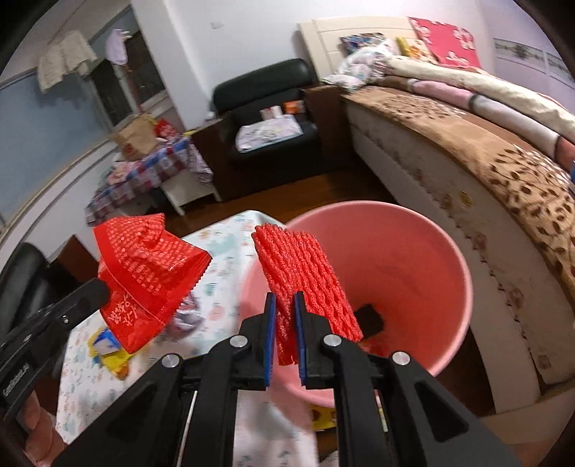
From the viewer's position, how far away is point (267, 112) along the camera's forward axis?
52.46 inches

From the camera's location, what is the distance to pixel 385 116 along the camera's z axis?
0.628 metres

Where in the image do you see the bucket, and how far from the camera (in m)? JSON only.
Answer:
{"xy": [449, 251], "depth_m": 0.175}

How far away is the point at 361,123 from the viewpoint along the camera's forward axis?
0.927 metres

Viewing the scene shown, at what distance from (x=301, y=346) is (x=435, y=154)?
59.2cm

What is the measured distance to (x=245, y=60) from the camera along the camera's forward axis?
1.322 metres

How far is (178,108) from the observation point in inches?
58.11

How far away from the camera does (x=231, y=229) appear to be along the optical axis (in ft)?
1.149

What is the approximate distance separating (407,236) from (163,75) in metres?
2.097

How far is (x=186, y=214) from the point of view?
1.586 m

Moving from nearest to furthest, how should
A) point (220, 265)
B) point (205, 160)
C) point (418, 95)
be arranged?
1. point (220, 265)
2. point (418, 95)
3. point (205, 160)

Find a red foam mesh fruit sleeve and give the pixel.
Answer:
(306,272)

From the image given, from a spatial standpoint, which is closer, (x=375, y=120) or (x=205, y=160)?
(x=375, y=120)

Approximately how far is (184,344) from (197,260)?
0.158 metres

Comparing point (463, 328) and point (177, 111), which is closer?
point (463, 328)

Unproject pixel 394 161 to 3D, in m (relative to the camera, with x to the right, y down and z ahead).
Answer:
(0.413, -0.315, 0.724)

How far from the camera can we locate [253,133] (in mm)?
1208

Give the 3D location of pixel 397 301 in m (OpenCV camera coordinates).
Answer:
(0.174, 0.090, 0.304)

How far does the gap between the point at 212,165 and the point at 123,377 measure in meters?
1.259
